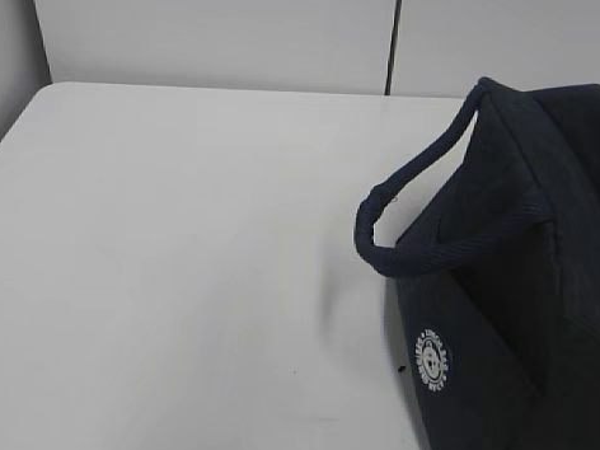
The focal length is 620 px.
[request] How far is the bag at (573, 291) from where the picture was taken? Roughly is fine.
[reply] 28 cm
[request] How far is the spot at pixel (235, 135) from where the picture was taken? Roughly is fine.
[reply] 57 cm
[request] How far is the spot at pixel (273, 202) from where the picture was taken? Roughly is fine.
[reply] 52 cm
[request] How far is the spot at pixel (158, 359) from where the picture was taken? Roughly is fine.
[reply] 42 cm
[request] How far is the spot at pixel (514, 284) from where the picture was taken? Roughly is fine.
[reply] 31 cm
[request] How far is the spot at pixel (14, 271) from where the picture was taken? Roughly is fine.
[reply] 47 cm
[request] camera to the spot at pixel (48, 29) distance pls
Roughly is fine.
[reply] 64 cm
